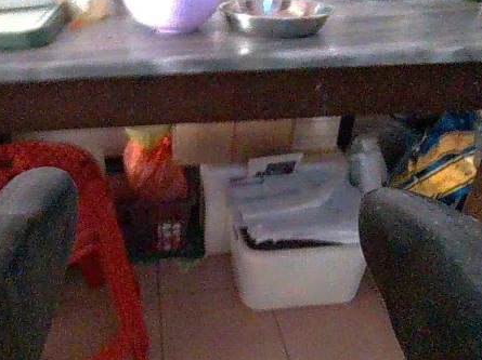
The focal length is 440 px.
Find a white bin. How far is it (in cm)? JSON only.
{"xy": [300, 258], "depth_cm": 96.4}
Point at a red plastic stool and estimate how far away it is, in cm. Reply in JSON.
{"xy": [119, 279], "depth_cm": 80.4}
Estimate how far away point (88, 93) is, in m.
0.471
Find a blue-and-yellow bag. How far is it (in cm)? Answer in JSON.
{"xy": [435, 154], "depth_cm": 93.5}
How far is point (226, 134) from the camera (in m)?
1.019
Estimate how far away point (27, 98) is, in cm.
46.7
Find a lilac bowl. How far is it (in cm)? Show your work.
Location: (171, 1)
Endpoints: (125, 6), (219, 2)
Size in the image = √((219 − 125)² + (6 − 2)²) = 94 px
Physical size ≈ 11.8 cm
Distance from the camera = focal length × physical size ÷ size in the image = 440 × 11.8 ÷ 94 = 55.2 cm
